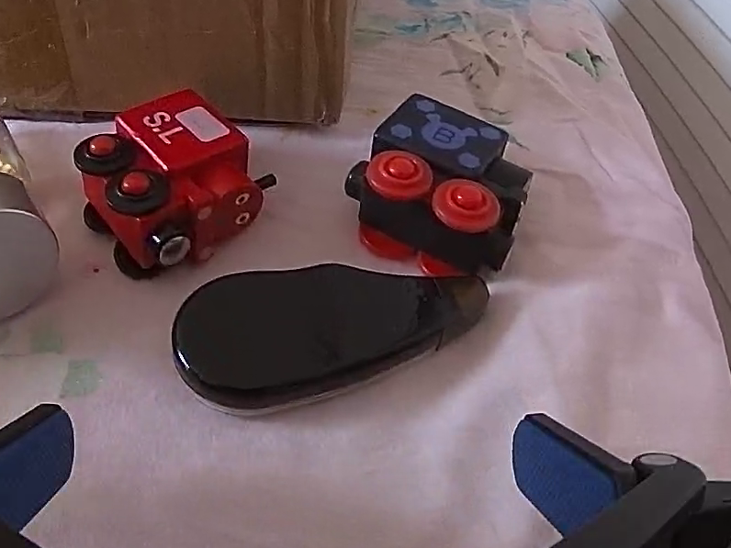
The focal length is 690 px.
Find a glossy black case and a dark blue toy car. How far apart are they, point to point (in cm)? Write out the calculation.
Glossy black case: at (310, 335), depth ~ 17.4 cm
Dark blue toy car: at (439, 197), depth ~ 18.9 cm
Offset across the image ~ 5.2 cm
Depth offset = 18.9 - 17.4 = 1.5 cm
Distance = sqrt(offset across the image**2 + depth offset**2) = sqrt(5.2**2 + 1.5**2) = 5.4 cm
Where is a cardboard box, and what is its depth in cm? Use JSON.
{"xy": [99, 14], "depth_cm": 21.3}
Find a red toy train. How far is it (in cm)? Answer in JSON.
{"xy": [168, 193], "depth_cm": 18.7}
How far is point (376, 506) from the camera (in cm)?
15.4
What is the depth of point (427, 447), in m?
0.164
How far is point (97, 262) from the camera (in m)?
0.205
